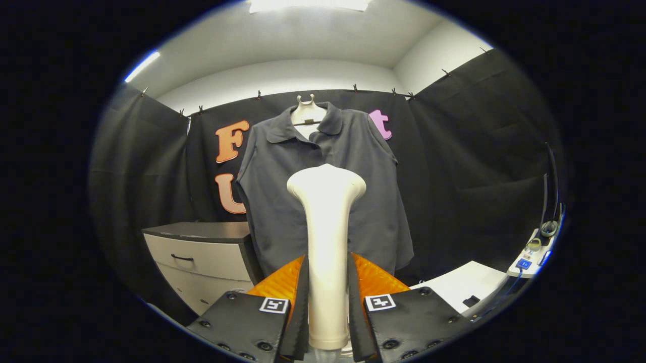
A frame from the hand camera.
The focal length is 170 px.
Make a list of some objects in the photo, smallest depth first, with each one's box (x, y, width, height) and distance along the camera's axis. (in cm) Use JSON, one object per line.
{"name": "dark gray polo shirt", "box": [236, 102, 178, 173], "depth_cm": 40.9}
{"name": "white clothes hanger", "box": [290, 94, 37, 32], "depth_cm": 49.8}
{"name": "orange letter", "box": [214, 173, 32, 41], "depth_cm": 100.8}
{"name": "orange letter", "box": [215, 120, 34, 43], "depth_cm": 101.6}
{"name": "pink letter", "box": [369, 109, 23, 31], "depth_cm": 114.9}
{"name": "black curtain", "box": [187, 90, 245, 194], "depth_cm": 118.0}

